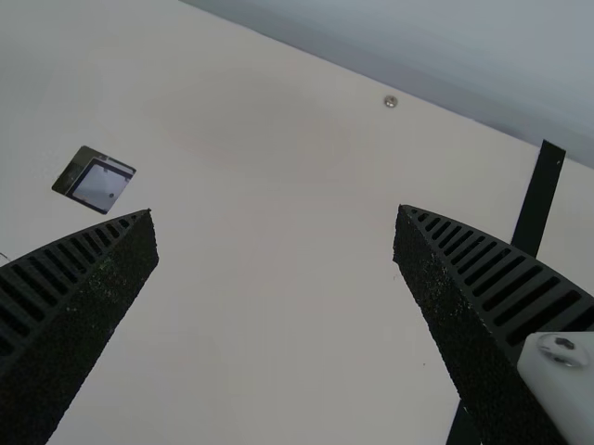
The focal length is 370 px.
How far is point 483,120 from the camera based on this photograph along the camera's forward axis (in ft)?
1.379

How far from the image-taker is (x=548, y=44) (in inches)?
12.58

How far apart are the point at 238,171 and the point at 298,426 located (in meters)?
0.227

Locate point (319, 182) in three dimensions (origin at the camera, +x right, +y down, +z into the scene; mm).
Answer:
(21, -38, 350)

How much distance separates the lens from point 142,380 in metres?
0.293

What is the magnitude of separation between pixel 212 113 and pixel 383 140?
175 millimetres

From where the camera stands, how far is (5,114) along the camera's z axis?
36.1cm

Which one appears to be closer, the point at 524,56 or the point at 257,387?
the point at 257,387

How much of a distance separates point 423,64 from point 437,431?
35.4 centimetres

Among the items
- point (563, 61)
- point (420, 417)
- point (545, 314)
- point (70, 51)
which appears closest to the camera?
point (545, 314)

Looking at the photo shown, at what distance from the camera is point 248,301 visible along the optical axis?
31.4 cm

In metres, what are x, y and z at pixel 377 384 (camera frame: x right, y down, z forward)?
(0.065, 0.134, 0.298)

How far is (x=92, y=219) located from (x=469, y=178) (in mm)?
359

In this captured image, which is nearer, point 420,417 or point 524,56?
point 420,417

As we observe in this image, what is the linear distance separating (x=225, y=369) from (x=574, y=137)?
1.390ft

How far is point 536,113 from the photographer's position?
1.252 feet

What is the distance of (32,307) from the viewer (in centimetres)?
7.6

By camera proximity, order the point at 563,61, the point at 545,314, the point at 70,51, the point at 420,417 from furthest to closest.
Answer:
the point at 70,51 > the point at 563,61 > the point at 420,417 > the point at 545,314

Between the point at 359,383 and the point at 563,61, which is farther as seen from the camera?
the point at 563,61

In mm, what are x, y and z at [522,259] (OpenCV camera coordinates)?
(53, 9, 85)

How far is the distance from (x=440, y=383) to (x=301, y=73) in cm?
32.5

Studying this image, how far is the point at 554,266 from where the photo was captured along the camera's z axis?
332 mm

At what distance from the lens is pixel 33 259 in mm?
89
